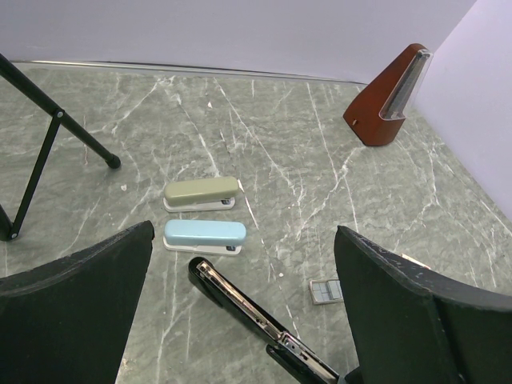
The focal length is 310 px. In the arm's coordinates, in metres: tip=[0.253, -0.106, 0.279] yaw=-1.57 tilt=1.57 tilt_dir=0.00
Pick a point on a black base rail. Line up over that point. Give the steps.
Black base rail: at (46, 103)
Where the gripper would land: (177, 353)
Error right in the image ≈ -0.173 m
Error up in the image ≈ 0.171 m
Image right, in the arm's axes = (cos(yaw), sin(yaw)) = (cos(-1.57), sin(-1.57)) = (0.001, -1.000)
Image up, in the arm's axes = (-sin(yaw), cos(yaw)) = (1.000, 0.001)
Move = error right × image right + error up × image up = -0.173 × (0.001, -1.000) + 0.171 × (1.000, 0.001) = (0.171, 0.173) m
New position = tip + move = (0.253, -0.106) + (0.171, 0.173) = (0.424, 0.067) m
Length of the move = √(0.171² + 0.173²) = 0.243 m
Lined up before the move (within 0.02 m)? 0.243 ≥ 0.02, so no
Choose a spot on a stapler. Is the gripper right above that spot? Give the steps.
Stapler: at (214, 194)
Where the gripper would land: (177, 353)
Error right in the image ≈ 0.012 m
Error up in the image ≈ 0.197 m
Image right, in the arm's axes = (cos(yaw), sin(yaw)) = (cos(-1.57), sin(-1.57)) = (0.001, -1.000)
Image up, in the arm's axes = (-sin(yaw), cos(yaw)) = (1.000, 0.001)
Move = error right × image right + error up × image up = 0.012 × (0.001, -1.000) + 0.197 × (1.000, 0.001) = (0.197, -0.012) m
New position = tip + move = (0.253, -0.106) + (0.197, -0.012) = (0.450, -0.118) m
Length of the move = √(0.197² + (-0.012)²) = 0.197 m
Lined up (within 0.02 m)? 0.197 ≥ 0.02, so no
